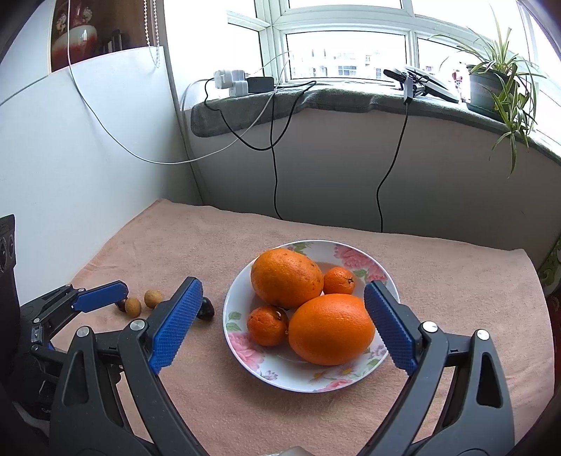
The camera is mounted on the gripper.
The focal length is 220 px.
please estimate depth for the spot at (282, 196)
0.495 m
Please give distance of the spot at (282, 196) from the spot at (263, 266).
0.317 m
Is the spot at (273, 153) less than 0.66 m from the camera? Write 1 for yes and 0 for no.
1
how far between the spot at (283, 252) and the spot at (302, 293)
0.043 m
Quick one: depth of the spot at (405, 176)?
0.364 m
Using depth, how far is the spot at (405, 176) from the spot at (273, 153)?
0.273 m
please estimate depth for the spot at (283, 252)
0.203 m
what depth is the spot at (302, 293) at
0.183 m
